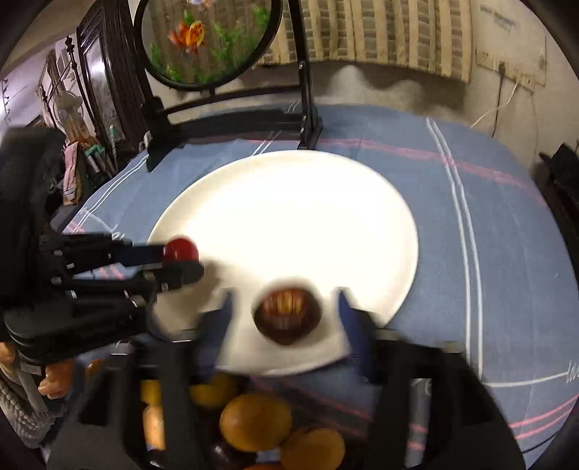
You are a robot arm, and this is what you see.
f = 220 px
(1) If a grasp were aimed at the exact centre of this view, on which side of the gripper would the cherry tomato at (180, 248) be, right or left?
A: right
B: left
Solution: B: left
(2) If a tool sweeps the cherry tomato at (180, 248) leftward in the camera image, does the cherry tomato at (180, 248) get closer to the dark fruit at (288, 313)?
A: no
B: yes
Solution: A: no
